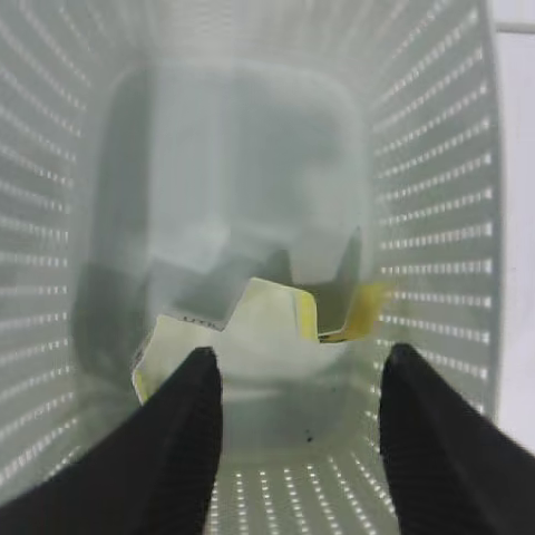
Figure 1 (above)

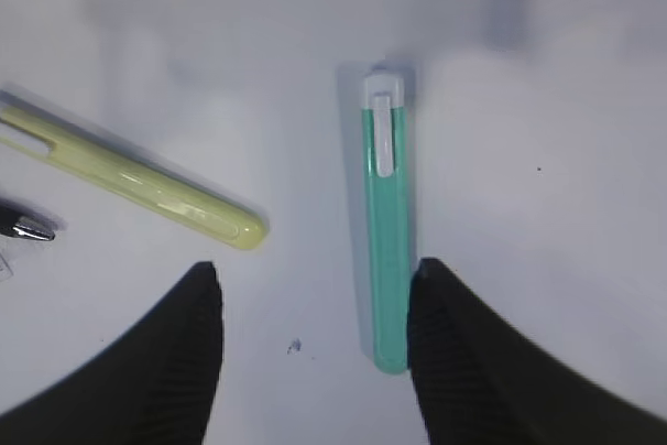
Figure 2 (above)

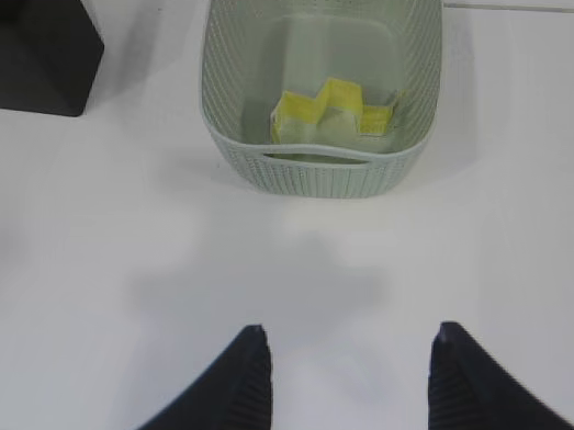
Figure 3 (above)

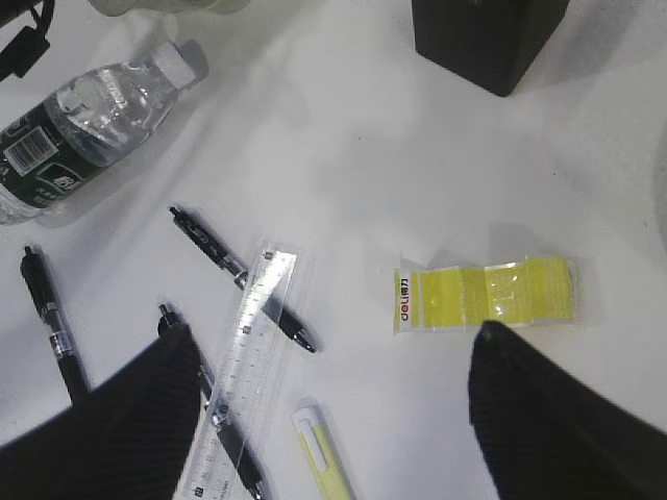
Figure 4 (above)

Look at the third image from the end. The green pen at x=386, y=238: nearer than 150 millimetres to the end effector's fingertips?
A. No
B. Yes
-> B. Yes
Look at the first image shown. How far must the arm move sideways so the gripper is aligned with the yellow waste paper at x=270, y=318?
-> 11 millimetres to the left.
